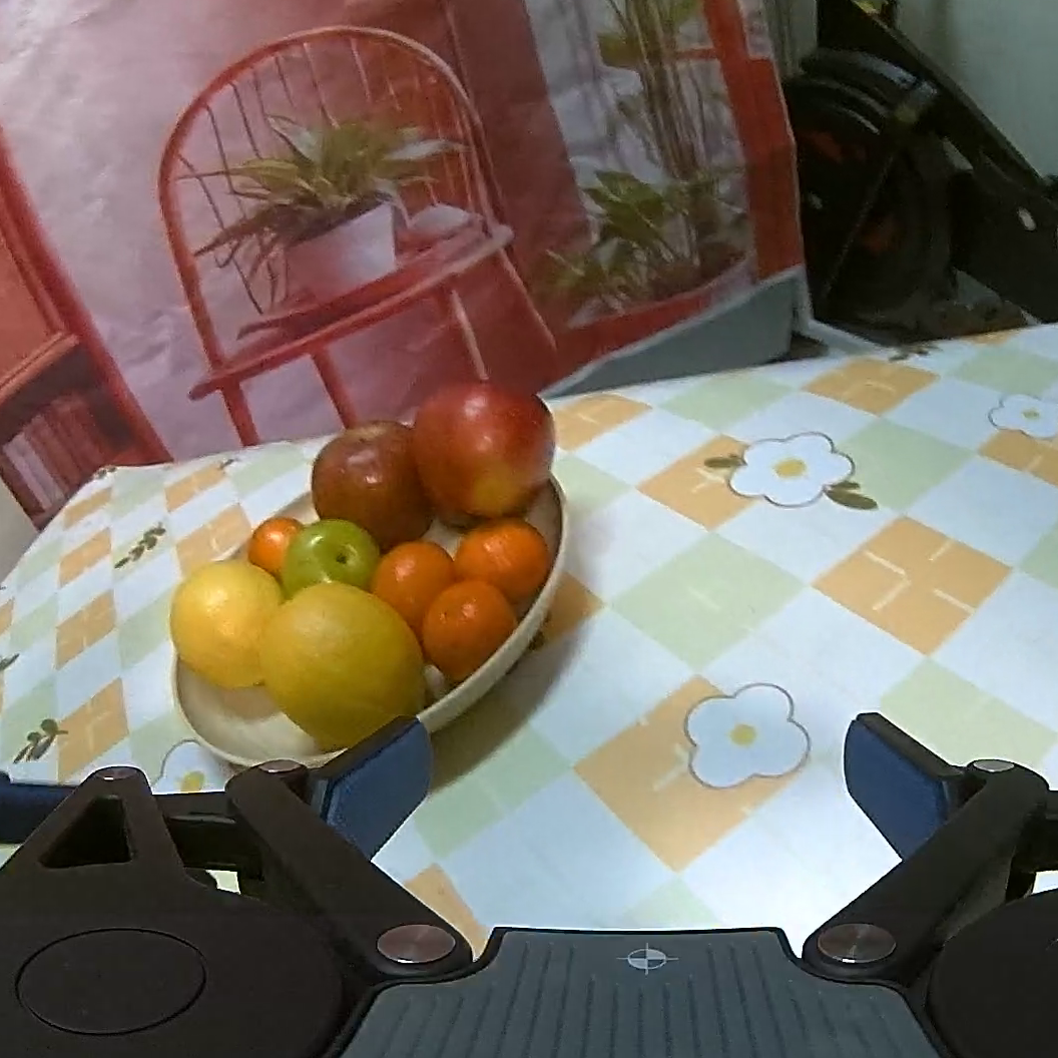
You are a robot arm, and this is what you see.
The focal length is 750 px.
Q: If the camera rolled a half turn around its lens axis, which side of the image would the beige plate at column 240, row 727 be on, left or right?
A) right
B) left
A: A) right
Q: Which way should the beige plate at column 240, row 727 slide to reach the farther side edge of the photo, right or left?
A) right
B) left
A: A) right
Q: With sorted(objs, key=lambda o: o.x), would the green apple at column 335, row 547 appear after or before a detection at the image's centre column?
A) after
B) before
A: B) before
